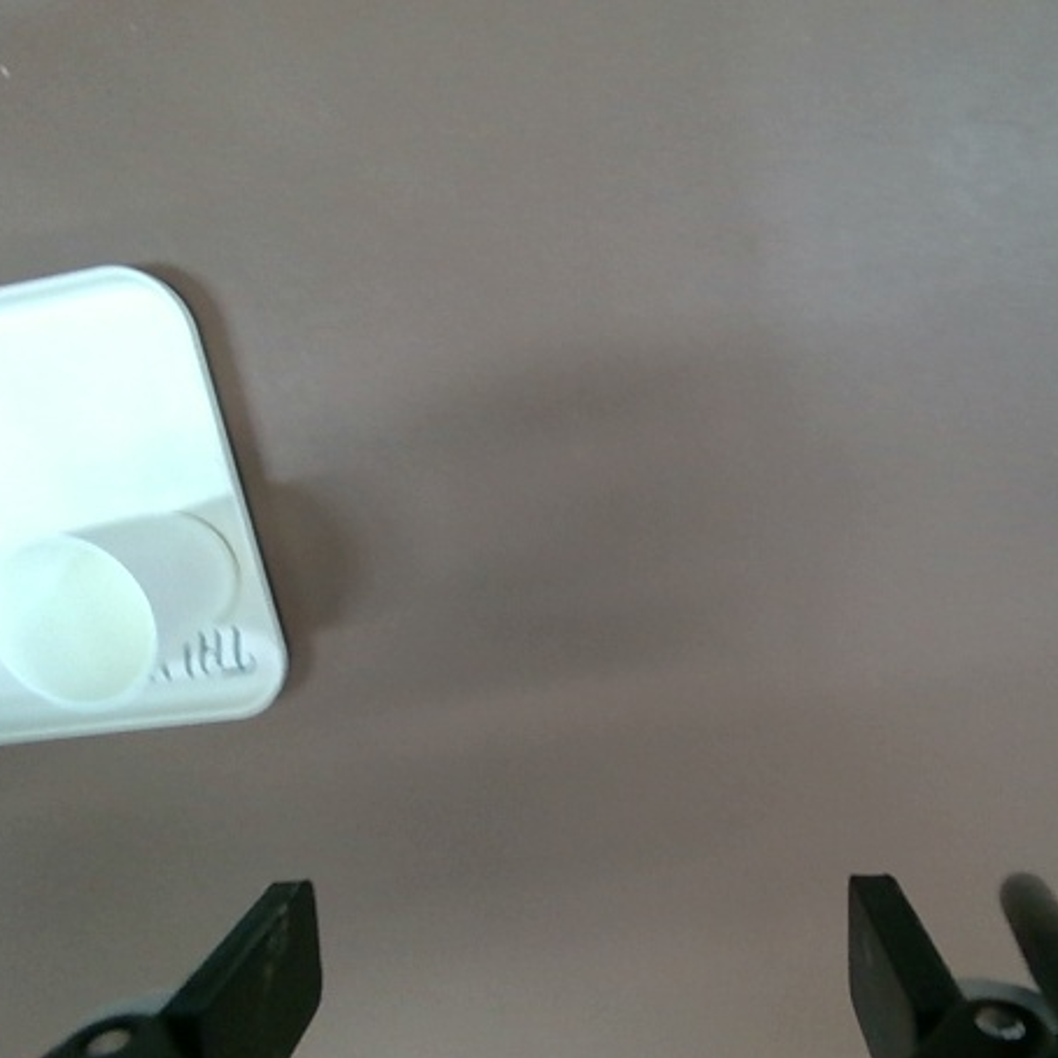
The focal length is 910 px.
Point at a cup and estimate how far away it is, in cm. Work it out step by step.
Location: (89, 607)
Edges: (95, 529), (132, 695)
Apparent size = √((132 - 95)² + (695 - 529)²) = 170 px
True size ≈ 7.2 cm
Distance = focal length · true size / apparent size = 910 · 7.2 / 170 = 38.5 cm
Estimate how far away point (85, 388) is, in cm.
42.2
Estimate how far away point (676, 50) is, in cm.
35.9
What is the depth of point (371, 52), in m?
0.37
